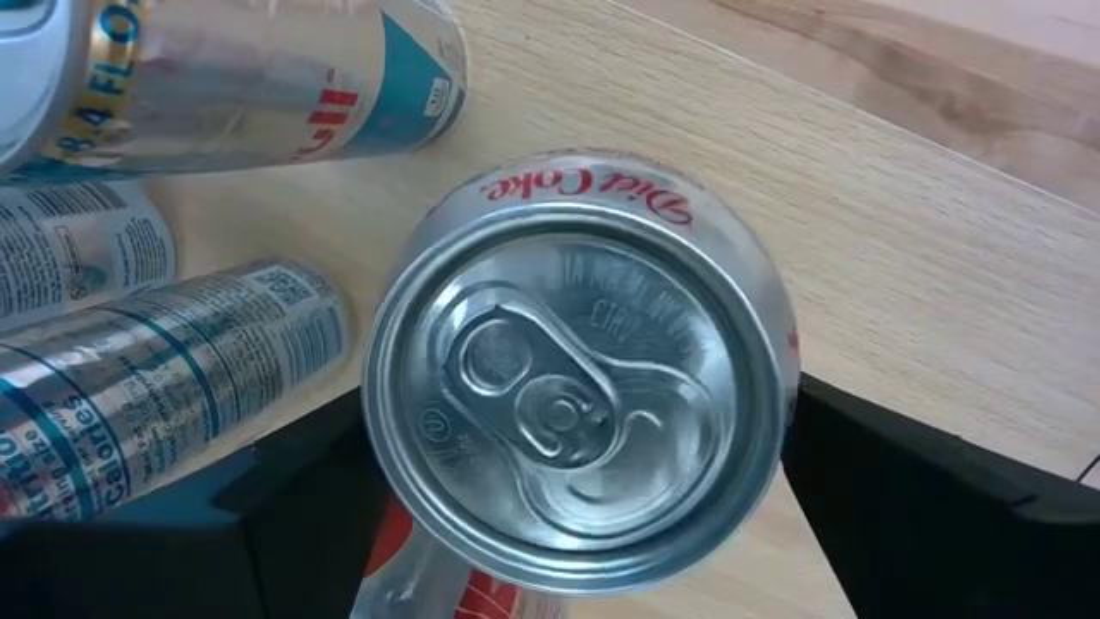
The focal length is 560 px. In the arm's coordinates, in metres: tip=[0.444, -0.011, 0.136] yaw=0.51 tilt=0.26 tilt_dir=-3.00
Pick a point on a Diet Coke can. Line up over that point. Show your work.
Diet Coke can: pixel (578, 404)
Where the gripper would land: (602, 406)
Gap right in the picture ~ 0.000 m
Gap up in the picture ~ 0.013 m
Picture right, in the arm's axes = (cos(yaw), sin(yaw)) = (cos(0.51), sin(0.51)) = (0.873, 0.488)
Picture up, in the arm's axes = (-sin(yaw), cos(yaw)) = (-0.488, 0.873)
Move = gap right * picture right + gap up * picture up = 0.000 * (0.873, 0.488) + 0.013 * (-0.488, 0.873) = (-0.006, 0.011) m
Target = tip + move = (0.444, -0.011) + (-0.006, 0.011) = (0.438, 0.000) m
Length of the move = sqrt((-0.006)**2 + 0.011**2) = 0.013 m
Lined up before moving (within 0.02 m)? 0.013 < 0.02, so yes
